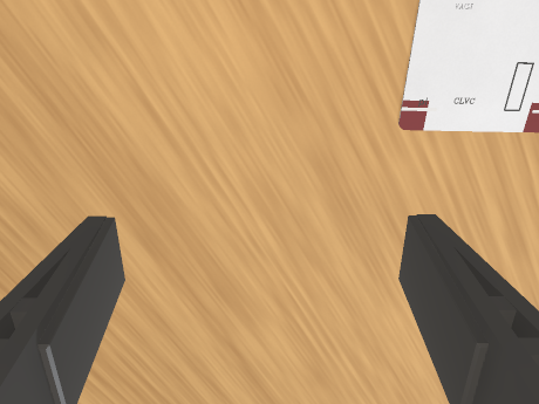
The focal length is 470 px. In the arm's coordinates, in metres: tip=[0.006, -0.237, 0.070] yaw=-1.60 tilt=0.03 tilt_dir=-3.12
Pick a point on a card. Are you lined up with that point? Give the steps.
Card: pixel (517, 62)
Where the gripper would land: (259, 100)
Gap right in the image ~ 0.098 m
Gap up in the image ~ 0.015 m
Image right, in the arm's axes = (cos(yaw), sin(yaw)) = (cos(-1.60), sin(-1.60)) = (-0.029, -1.000)
Image up, in the arm's axes = (-sin(yaw), cos(yaw)) = (1.000, -0.029)
Move = gap right * image right + gap up * image up = 0.098 * (-0.029, -1.000) + 0.015 * (1.000, -0.029) = (0.012, -0.098) m
New position = tip + move = (0.006, -0.237) + (0.012, -0.098) = (0.018, -0.335) m
Length of the move = sqrt(0.012**2 + (-0.098)**2) = 0.099 m
Lined up (within 0.02 m)? 0.099 >= 0.02, so no
